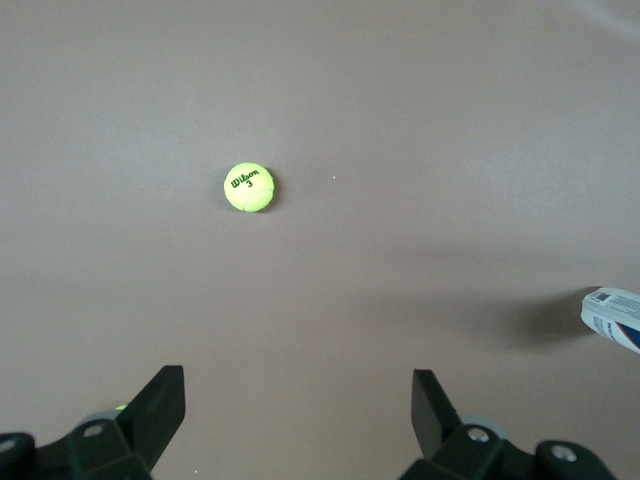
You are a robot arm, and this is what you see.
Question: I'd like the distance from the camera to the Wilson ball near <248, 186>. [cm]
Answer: 52.4 centimetres.

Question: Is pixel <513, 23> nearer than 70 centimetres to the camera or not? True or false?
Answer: True.

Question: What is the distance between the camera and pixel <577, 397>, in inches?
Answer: 24.2 inches.

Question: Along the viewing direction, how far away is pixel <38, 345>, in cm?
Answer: 61.2 centimetres.

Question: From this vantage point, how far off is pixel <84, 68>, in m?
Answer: 0.563 metres.

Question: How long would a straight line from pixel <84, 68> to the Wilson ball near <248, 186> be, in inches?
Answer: 12.2 inches.

